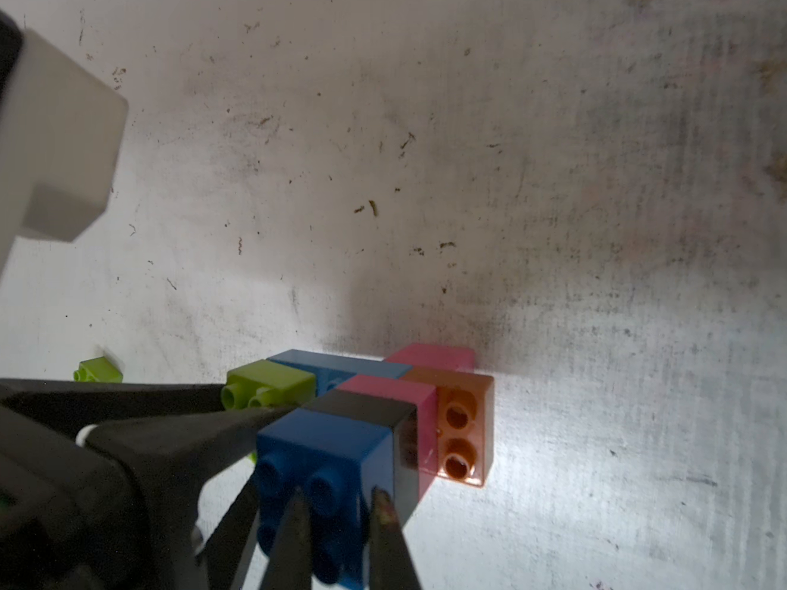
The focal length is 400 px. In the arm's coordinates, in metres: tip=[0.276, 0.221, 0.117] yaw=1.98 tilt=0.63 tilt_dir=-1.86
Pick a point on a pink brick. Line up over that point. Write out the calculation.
Pink brick: pixel (417, 394)
Spot straight below the gripper: (344, 520)
Error right in the picture ≈ 0.003 m
Error up in the picture ≈ 0.016 m
Picture right, in the arm's axes = (cos(yaw), sin(yaw)) = (cos(1.98), sin(1.98)) = (-0.398, 0.917)
Picture up, in the arm's axes = (-sin(yaw), cos(yaw)) = (-0.917, -0.398)
Move = error right × picture right + error up × picture up = 0.003 × (-0.398, 0.917) + 0.016 × (-0.917, -0.398) = (-0.016, -0.004) m
Goal = tip + move = (0.276, 0.221) + (-0.016, -0.004) = (0.260, 0.217) m
Length of the move = √((-0.016)² + (-0.004)²) = 0.016 m
Lined up to begin with (within 0.02 m)? 0.016 < 0.02, so yes
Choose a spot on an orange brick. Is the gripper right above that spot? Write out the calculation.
Orange brick: pixel (465, 416)
Spot straight below the gripper: (344, 520)
Error right in the picture ≈ 0.015 m
Error up in the picture ≈ 0.007 m
Picture right, in the arm's axes = (cos(yaw), sin(yaw)) = (cos(1.98), sin(1.98)) = (-0.398, 0.917)
Picture up, in the arm's axes = (-sin(yaw), cos(yaw)) = (-0.917, -0.398)
Move = error right × picture right + error up × picture up = 0.015 × (-0.398, 0.917) + 0.007 × (-0.917, -0.398) = (-0.012, 0.011) m
Goal = tip + move = (0.276, 0.221) + (-0.012, 0.011) = (0.264, 0.232) m
Length of the move = √((-0.012)² + 0.011²) = 0.016 m
Lined up (within 0.02 m)? 0.016 < 0.02, so yes
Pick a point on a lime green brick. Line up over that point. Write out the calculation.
Lime green brick: pixel (262, 383)
Spot straight below the gripper: (344, 520)
Error right in the picture ≈ -0.064 m
Error up in the picture ≈ 0.009 m
Picture right, in the arm's axes = (cos(yaw), sin(yaw)) = (cos(1.98), sin(1.98)) = (-0.398, 0.917)
Picture up, in the arm's axes = (-sin(yaw), cos(yaw)) = (-0.917, -0.398)
Move = error right × picture right + error up × picture up = -0.064 × (-0.398, 0.917) + 0.009 × (-0.917, -0.398) = (0.017, -0.062) m
Goal = tip + move = (0.276, 0.221) + (0.017, -0.062) = (0.293, 0.159) m
Length of the move = √(0.017² + (-0.062)²) = 0.064 m
Lined up to begin with (within 0.02 m)? 0.064 ≥ 0.02, so no
